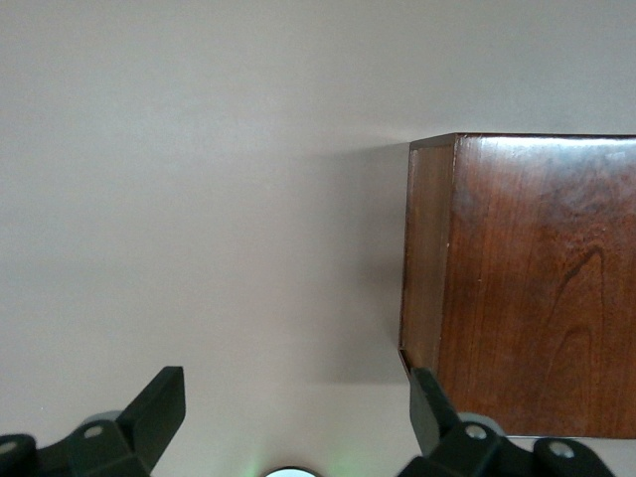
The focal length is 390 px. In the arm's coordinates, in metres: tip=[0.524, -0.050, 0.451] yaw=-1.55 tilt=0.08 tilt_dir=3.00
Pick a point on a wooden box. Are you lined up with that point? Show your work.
Wooden box: at (520, 293)
Going straight down, the gripper lands at: (318, 233)
Error right in the picture: about 0.219 m
Error up in the picture: about -0.038 m
Picture right, in the arm's axes = (cos(yaw), sin(yaw)) = (cos(-1.55), sin(-1.55)) = (0.021, -1.000)
Picture up, in the arm's axes = (-sin(yaw), cos(yaw)) = (1.000, 0.021)
Move = error right * picture right + error up * picture up = 0.219 * (0.021, -1.000) + (-0.038) * (1.000, 0.021) = (-0.033, -0.220) m
Goal = tip + move = (0.524, -0.050) + (-0.033, -0.220) = (0.491, -0.270) m
Distance to move = sqrt((-0.033)^2 + (-0.220)^2) = 0.222 m
Lined up (within 0.02 m)? 0.222 >= 0.02, so no
